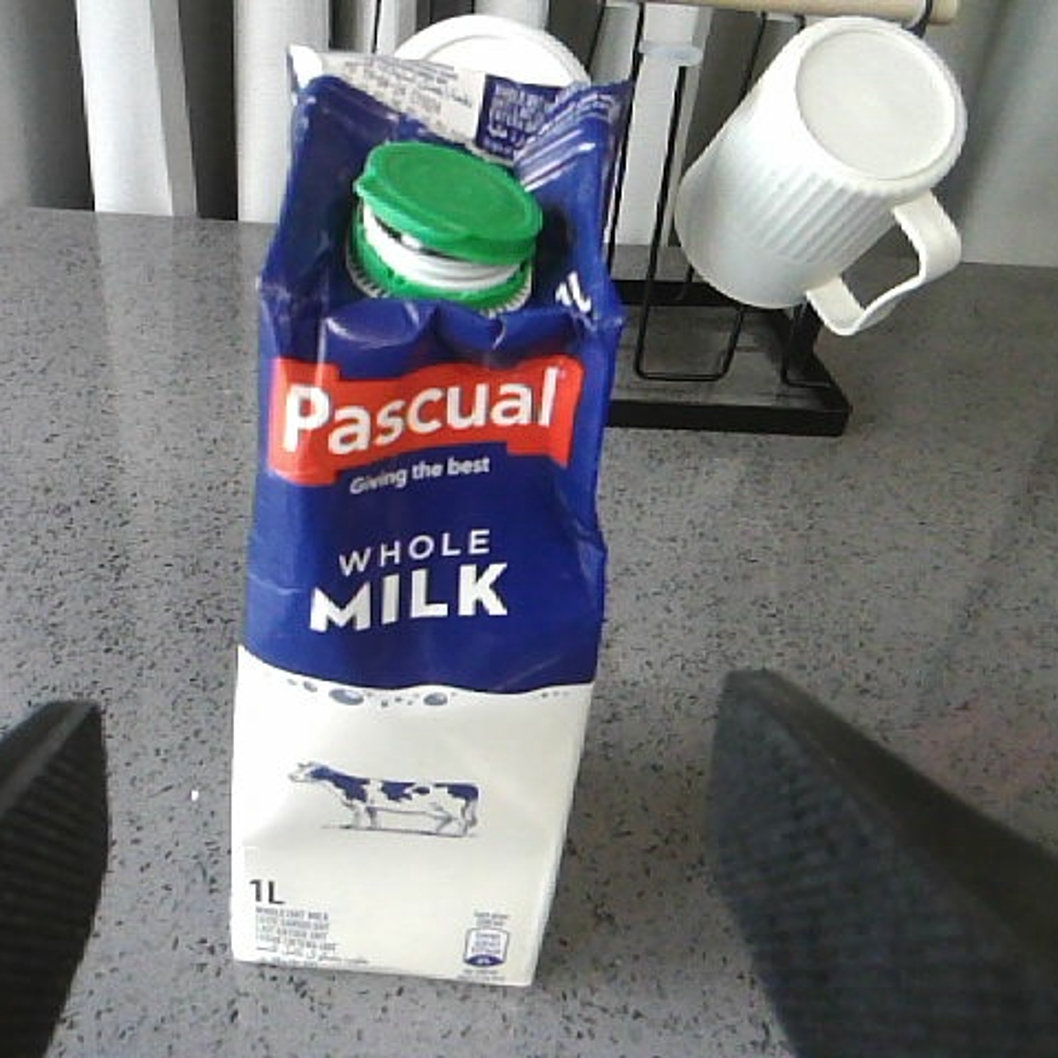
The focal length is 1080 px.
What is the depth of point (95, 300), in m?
0.543
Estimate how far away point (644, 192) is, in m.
0.623
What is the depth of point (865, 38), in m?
0.404
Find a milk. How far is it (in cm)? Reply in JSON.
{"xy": [426, 508], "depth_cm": 18.5}
